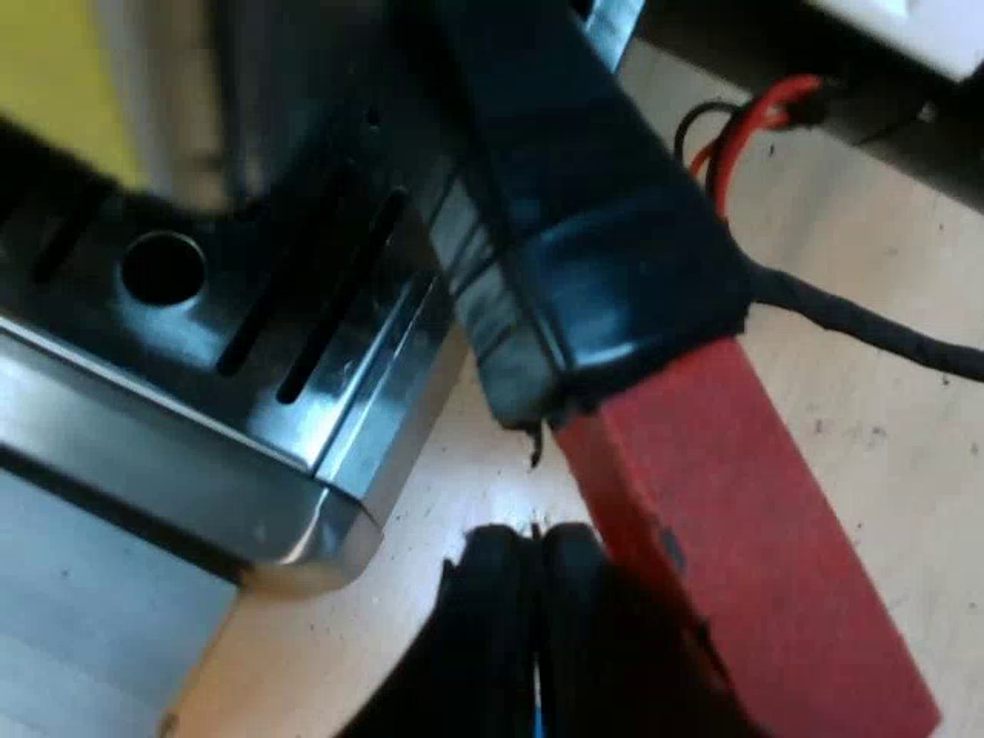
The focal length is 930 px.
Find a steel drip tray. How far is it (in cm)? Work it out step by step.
Position in the image: (226, 385)
Opposite edges: (214, 570), (233, 217)
Size in the image = √((233 - 214)² + (570 - 217)²) = 354 px
Physical size ≈ 8.6 cm
Distance = focal length · physical size / size in the image = 930 · 8.6 / 354 = 22.6 cm
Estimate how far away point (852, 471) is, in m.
0.32
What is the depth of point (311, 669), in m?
0.26
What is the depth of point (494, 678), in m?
0.08
